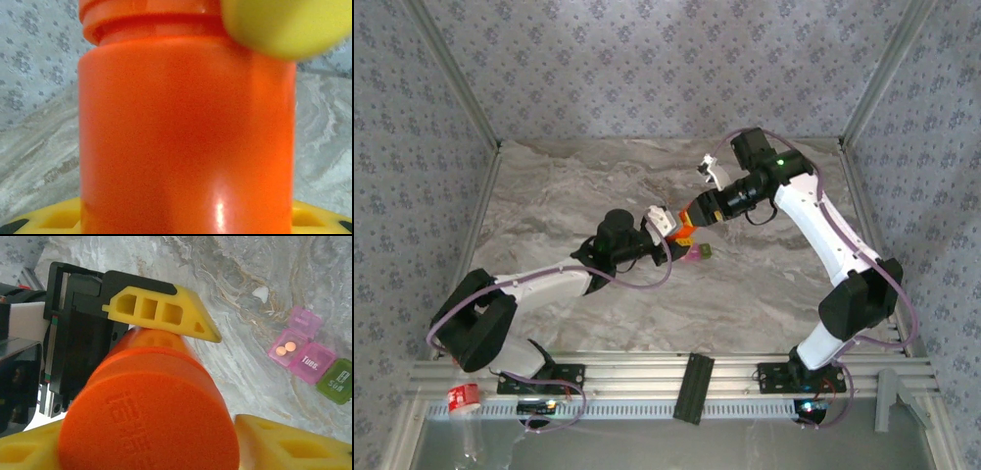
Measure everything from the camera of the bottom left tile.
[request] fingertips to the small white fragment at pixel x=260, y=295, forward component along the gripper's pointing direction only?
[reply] Approximately 23.1 cm
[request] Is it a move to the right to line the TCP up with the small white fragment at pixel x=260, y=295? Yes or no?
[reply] Yes
